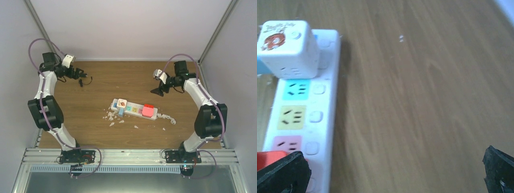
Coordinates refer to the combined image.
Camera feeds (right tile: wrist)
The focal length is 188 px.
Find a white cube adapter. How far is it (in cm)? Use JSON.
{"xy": [287, 48], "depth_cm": 22.0}
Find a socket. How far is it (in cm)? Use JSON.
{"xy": [304, 125], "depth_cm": 24.5}
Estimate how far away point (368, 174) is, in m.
0.256
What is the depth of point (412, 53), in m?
0.351
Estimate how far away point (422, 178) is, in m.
0.261
